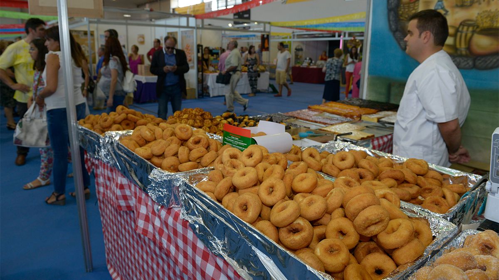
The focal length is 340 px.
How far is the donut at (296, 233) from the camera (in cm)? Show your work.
Opposite edges: (278, 233), (313, 233)
Real size ≈ 11.6 cm
Apparent size = 313 − 278 = 35 px
Depth = focal length × real size / apparent size = 340 × 11.6 / 35 = 112.7 cm
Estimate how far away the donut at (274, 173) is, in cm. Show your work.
Opposite edges: (263, 173), (284, 173)
Real size ≈ 8.9 cm
Apparent size = 284 − 263 = 21 px
Depth = focal length × real size / apparent size = 340 × 8.9 / 21 = 144.1 cm
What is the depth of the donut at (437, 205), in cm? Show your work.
Opposite edges: (425, 198), (449, 209)
Real size ≈ 11.5 cm
Apparent size = √((449 − 425)² + (209 − 198)²) = 26 px
Depth = focal length × real size / apparent size = 340 × 11.5 / 26 = 150.4 cm
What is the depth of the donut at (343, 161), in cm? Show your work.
Opposite edges: (332, 160), (355, 160)
Real size ≈ 12.1 cm
Apparent size = 355 − 332 = 23 px
Depth = focal length × real size / apparent size = 340 × 12.1 / 23 = 178.9 cm
